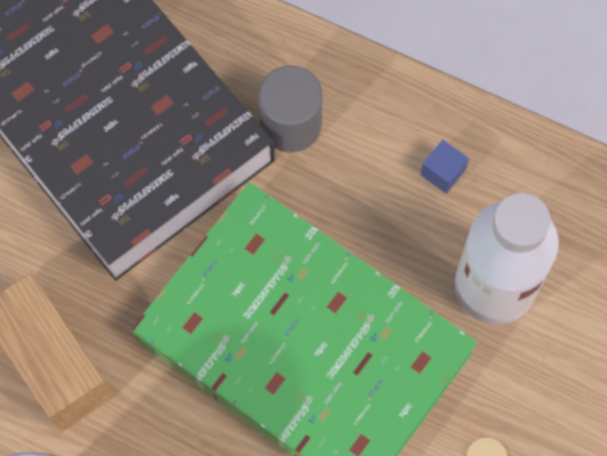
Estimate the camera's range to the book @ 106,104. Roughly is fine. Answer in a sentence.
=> The book @ 106,104 has a depth from the camera of 97 centimeters.
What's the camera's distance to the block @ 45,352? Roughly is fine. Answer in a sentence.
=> The distance from the camera to the block @ 45,352 is 91 centimeters.
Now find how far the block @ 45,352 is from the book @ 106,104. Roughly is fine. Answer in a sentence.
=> Between the book @ 106,104 and the block @ 45,352, the distance is 16 centimeters.
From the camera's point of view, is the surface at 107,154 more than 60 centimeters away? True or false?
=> True
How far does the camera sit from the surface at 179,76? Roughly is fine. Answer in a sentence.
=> The surface at 179,76 sits 98 centimeters from the camera.
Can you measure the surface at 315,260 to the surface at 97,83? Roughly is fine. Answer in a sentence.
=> A string stretched from the surface at 315,260 to the surface at 97,83 would measure 18 centimeters.
